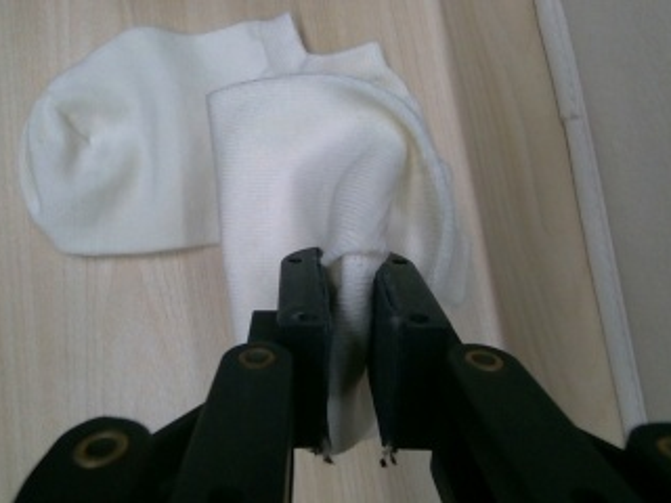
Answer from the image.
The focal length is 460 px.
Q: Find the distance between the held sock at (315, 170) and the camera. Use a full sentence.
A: The held sock at (315, 170) has a depth from the camera of 112mm.
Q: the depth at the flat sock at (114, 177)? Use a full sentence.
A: The photo places the flat sock at (114, 177) at a depth of 168mm.
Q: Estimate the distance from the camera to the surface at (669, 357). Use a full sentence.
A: The range from the camera to the surface at (669, 357) is 153mm.
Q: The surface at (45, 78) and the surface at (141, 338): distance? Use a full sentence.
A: The distance of the surface at (45, 78) from the surface at (141, 338) is about 111mm.
